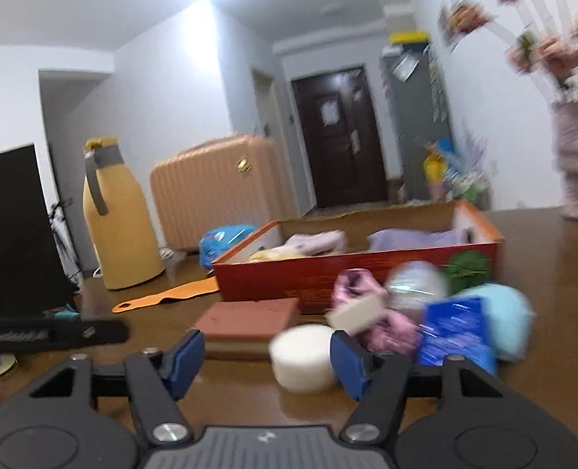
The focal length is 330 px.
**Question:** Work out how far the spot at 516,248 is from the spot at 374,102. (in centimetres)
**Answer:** Approximately 455.2 cm.

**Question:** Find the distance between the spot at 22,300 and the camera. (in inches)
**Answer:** I'd estimate 15.6 in.

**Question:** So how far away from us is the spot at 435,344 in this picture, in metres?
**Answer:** 0.208 m.

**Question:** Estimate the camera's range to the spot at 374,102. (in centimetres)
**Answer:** 441.9 cm or so.

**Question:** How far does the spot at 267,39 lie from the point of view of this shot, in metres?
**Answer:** About 4.039 m.

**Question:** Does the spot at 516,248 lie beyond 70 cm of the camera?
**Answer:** No.

